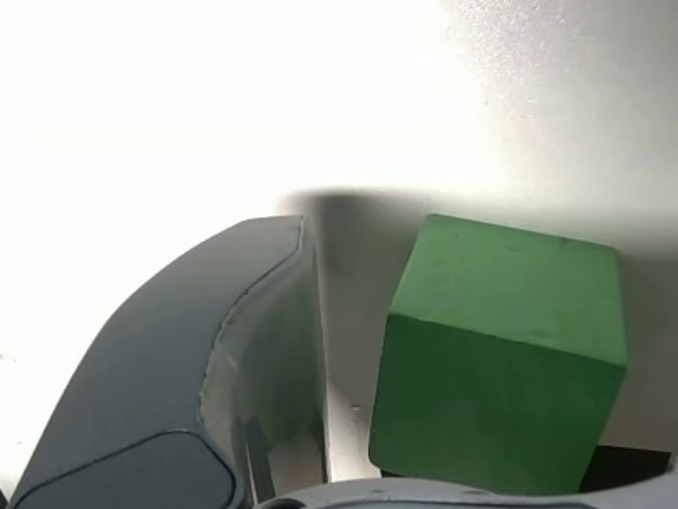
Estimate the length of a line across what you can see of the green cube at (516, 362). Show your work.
Physical size ≈ 3.9 cm
Endpoints: (385, 338), (619, 381)
Size in the image = √((619 − 385)² + (381 − 338)²) = 238 px
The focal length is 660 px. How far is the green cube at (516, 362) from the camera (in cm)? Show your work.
Depth = focal length × physical size / size in the image = 660 × 3.9 / 238 = 10.8 cm
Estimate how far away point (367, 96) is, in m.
0.136
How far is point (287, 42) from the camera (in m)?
0.135
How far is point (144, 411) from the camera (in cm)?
7.8
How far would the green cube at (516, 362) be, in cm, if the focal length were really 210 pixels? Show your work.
Depth = focal length × physical size / size in the image = 210 × 3.9 / 238 = 3.4 cm
